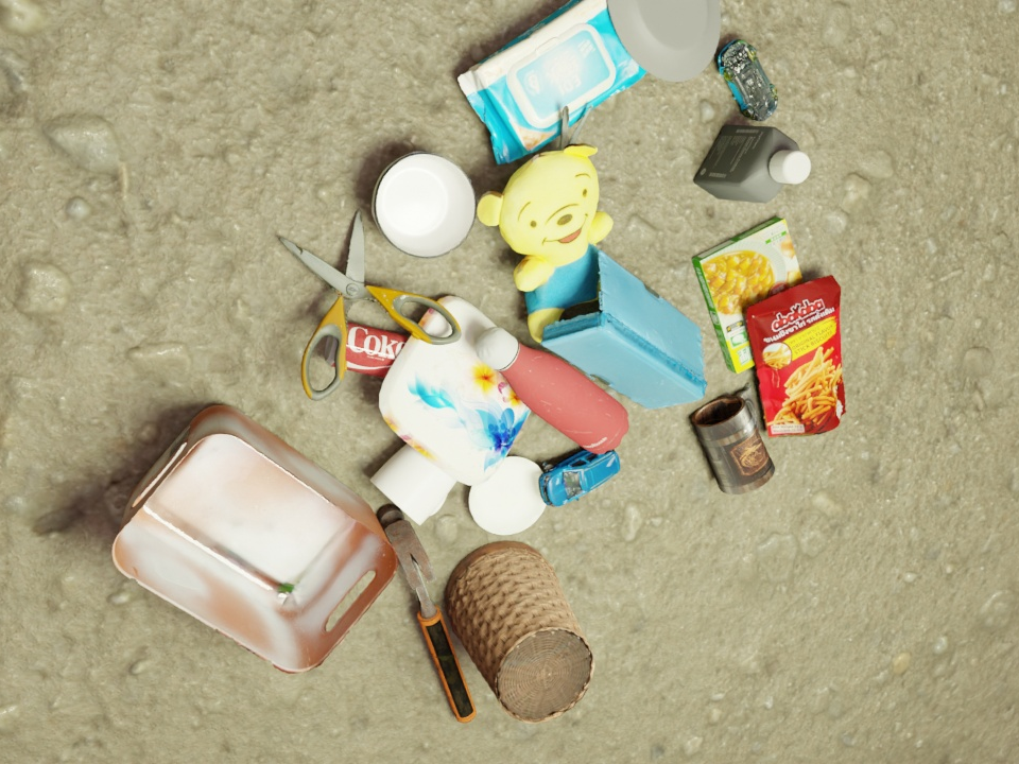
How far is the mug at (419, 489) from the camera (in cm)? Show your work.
Edges: (386, 460), (440, 508)
True size ≈ 8.7 cm
Size in the image = √((440 - 386)² + (508 - 460)²) = 72 px
Focal length ≈ 970 px
Distance from the camera = focal length · true size / size in the image = 970 · 8.7 / 72 = 117.2 cm
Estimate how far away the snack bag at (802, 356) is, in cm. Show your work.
Edges: (791, 286), (798, 436)
True size ≈ 19.9 cm
Size in the image = √((798 - 791)² + (436 - 286)²) = 150 px
Distance from the camera = focal length · true size / size in the image = 970 · 19.9 / 150 = 128.7 cm
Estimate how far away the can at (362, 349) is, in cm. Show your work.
Edges: (320, 341), (395, 357)
True size ≈ 8.9 cm
Size in the image = √((395 - 320)² + (357 - 341)²) = 77 px
Distance from the camera = focal length · true size / size in the image = 970 · 8.9 / 77 = 112.1 cm
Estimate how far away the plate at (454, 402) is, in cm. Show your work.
Edges: (491, 319), (402, 440)
True size ≈ 17.6 cm
Size in the image = √((491 - 402)² + (440 - 319)²) = 150 px
Distance from the camera = focal length · true size / size in the image = 970 · 17.6 / 150 = 113.8 cm
